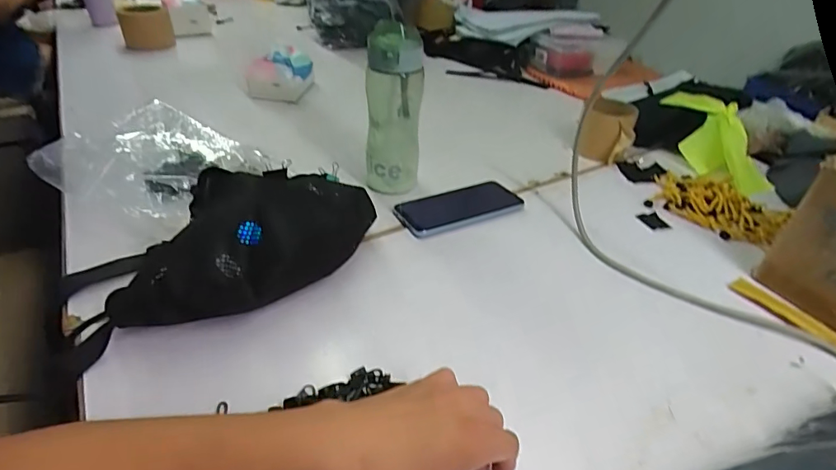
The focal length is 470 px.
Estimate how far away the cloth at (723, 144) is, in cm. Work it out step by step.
Edges: (701, 94), (746, 196)
Physical span across the view ≈ 18.8 cm
Span in the image = √((746 − 701)² + (196 − 94)²) = 111 px
Distance from the camera = focal length × physical span / span in the image = 470 × 18.8 / 111 = 79.6 cm
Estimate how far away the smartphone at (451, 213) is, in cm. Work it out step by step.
Edges: (401, 223), (517, 195)
Physical span across the view ≈ 15.6 cm
Span in the image = √((517 − 401)² + (223 − 195)²) = 119 px
Distance from the camera = focal length × physical span / span in the image = 470 × 15.6 / 119 = 61.6 cm
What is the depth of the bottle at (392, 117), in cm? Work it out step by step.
Edges: (395, 21), (395, 195)
Physical span across the view ≈ 22.1 cm
Span in the image = 195 − 21 = 174 px
Distance from the camera = focal length × physical span / span in the image = 470 × 22.1 / 174 = 59.7 cm
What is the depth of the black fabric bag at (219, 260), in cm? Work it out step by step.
Edges: (62, 302), (363, 188)
Physical span across the view ≈ 31.2 cm
Span in the image = √((363 − 62)² + (302 − 188)²) = 322 px
Distance from the camera = focal length × physical span / span in the image = 470 × 31.2 / 322 = 45.5 cm
